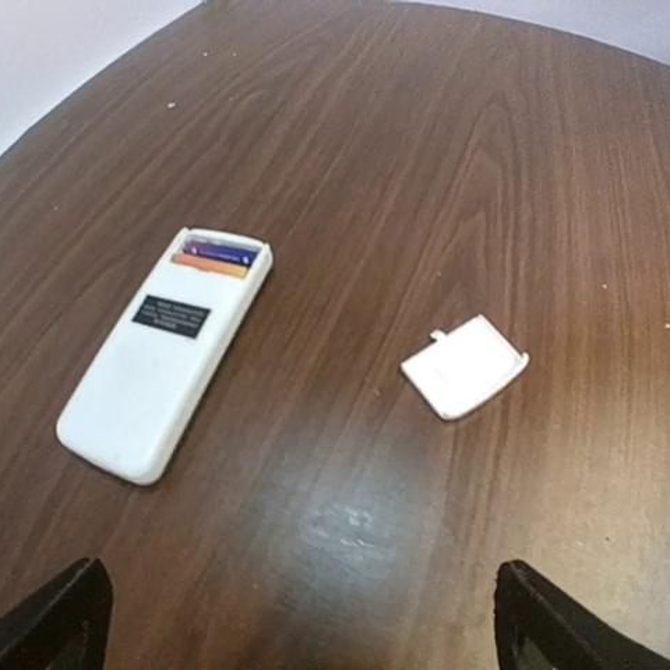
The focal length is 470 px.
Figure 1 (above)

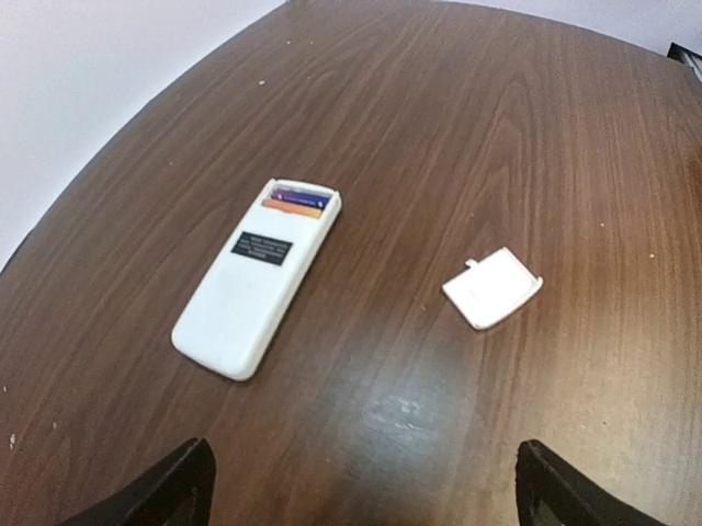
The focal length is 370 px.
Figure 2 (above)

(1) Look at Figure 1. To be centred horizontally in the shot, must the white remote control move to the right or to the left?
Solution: right
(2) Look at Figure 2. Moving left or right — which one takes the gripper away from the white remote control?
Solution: right
